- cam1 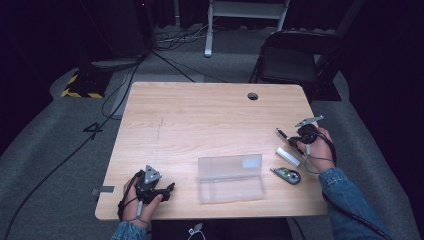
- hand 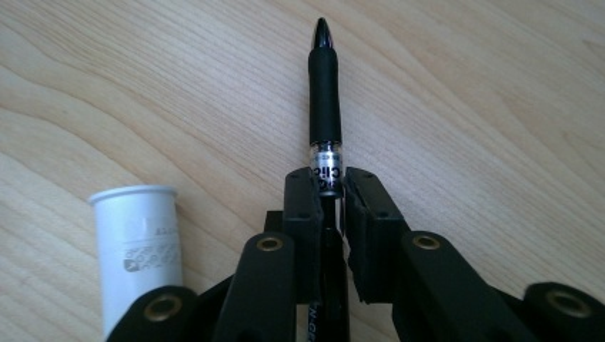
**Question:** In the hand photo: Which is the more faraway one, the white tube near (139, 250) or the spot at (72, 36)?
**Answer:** spot at (72, 36)

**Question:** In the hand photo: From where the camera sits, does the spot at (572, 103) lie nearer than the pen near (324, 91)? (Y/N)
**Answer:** N

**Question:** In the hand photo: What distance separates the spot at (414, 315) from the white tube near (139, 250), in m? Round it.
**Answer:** 0.08

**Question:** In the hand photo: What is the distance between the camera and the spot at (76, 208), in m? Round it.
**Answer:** 0.12

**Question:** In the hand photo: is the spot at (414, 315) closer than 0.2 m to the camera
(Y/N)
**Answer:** Y

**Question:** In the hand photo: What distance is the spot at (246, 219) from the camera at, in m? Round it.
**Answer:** 0.12

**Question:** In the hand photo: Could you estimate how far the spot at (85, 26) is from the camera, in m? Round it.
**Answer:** 0.14

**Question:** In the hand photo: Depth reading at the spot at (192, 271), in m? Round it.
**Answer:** 0.11

